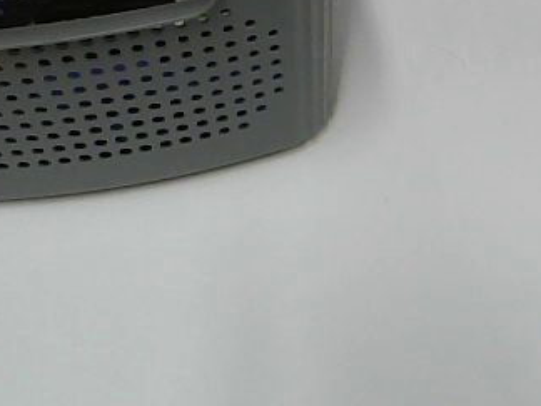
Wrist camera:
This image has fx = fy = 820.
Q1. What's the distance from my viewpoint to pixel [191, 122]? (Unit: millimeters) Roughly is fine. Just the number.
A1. 400

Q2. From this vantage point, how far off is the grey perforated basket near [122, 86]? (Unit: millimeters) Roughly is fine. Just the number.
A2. 370

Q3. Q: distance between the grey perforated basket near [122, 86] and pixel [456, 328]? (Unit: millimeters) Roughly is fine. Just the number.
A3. 187

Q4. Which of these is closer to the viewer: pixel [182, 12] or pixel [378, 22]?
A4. pixel [182, 12]

